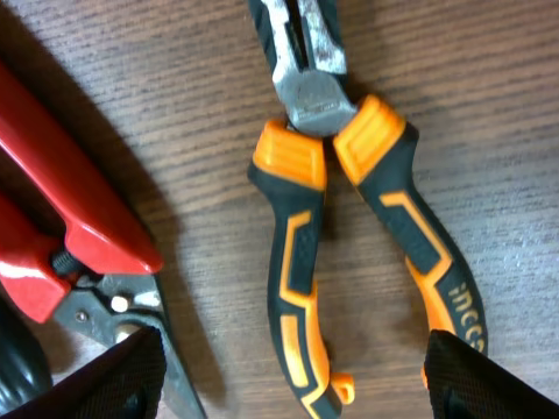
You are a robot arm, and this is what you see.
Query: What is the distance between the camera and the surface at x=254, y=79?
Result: 10.7 cm
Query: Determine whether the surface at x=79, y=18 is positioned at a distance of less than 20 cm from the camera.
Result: yes
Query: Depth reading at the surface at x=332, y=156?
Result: 11.2 cm
